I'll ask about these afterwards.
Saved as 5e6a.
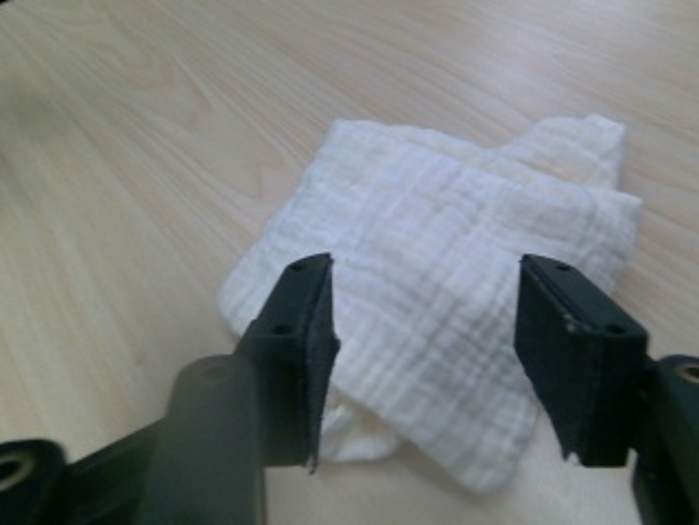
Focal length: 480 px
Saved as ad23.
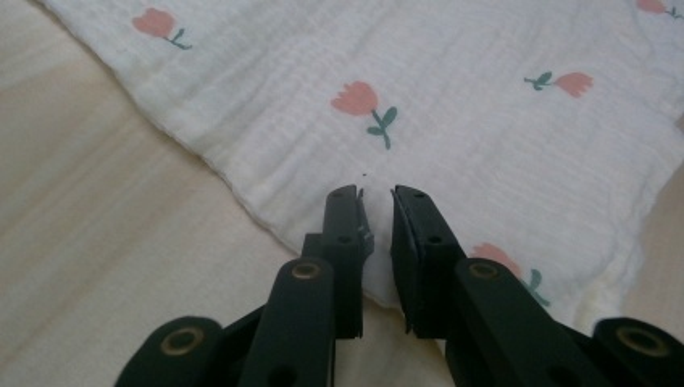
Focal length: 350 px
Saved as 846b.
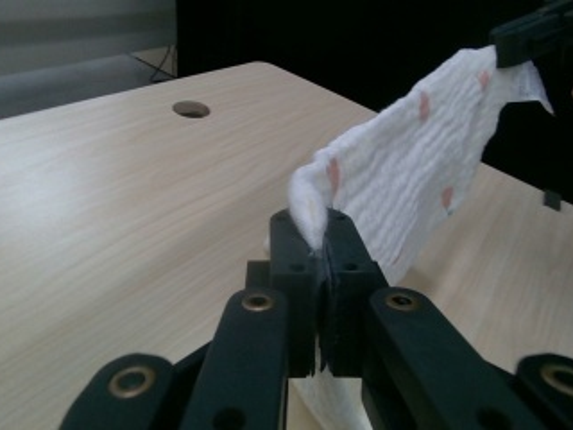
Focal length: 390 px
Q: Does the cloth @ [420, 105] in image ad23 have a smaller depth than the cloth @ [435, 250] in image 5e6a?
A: yes
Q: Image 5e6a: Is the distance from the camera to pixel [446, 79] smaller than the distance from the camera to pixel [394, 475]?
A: no
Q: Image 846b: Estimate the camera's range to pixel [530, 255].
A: 41.2 cm
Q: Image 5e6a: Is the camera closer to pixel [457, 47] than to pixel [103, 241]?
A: no
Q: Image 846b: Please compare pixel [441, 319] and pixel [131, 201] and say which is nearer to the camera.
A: pixel [441, 319]
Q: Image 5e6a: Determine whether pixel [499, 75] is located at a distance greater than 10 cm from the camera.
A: yes
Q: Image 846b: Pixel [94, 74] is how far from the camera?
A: 194.0 cm
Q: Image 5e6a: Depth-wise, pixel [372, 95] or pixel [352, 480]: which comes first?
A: pixel [352, 480]
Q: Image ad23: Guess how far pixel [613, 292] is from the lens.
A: 10.4 cm
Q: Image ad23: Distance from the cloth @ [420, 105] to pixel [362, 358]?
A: 9.1 cm
